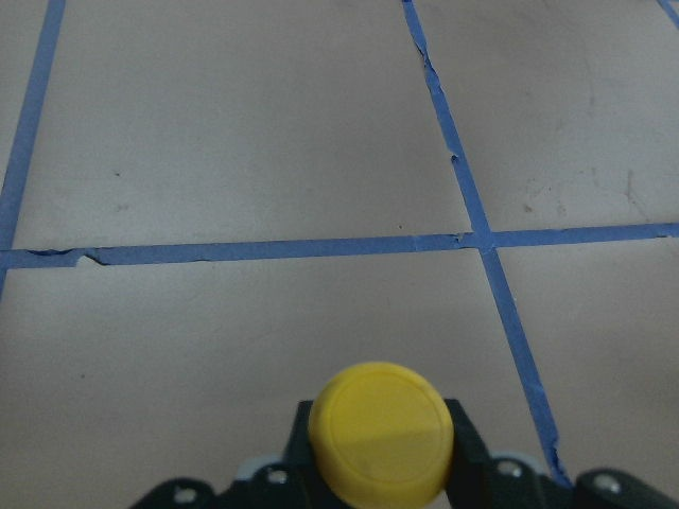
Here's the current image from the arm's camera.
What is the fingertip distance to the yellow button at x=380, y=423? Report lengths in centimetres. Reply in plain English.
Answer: From the end effector fingertips to the yellow button at x=380, y=423 it is 2 cm.
